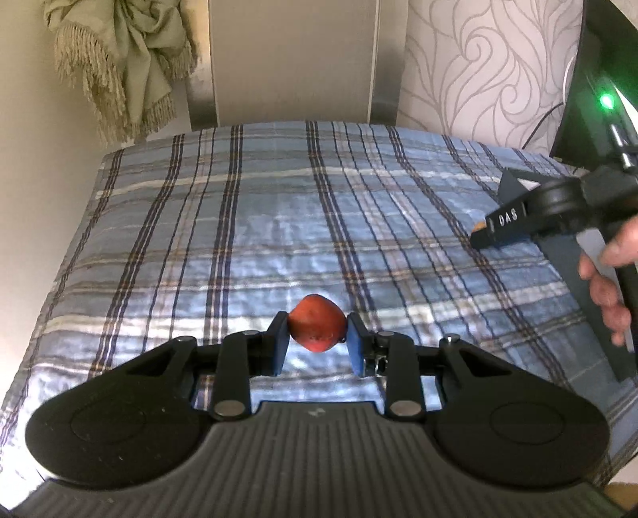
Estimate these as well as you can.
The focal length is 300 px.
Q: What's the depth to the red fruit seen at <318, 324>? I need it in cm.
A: roughly 14.0 centimeters
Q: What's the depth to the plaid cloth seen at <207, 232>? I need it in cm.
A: roughly 27.0 centimeters
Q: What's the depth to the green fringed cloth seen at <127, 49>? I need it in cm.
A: roughly 27.6 centimeters
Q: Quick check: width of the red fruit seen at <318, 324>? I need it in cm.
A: roughly 2.7 centimeters
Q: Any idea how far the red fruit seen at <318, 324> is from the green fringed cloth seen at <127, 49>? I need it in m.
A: roughly 0.431 meters
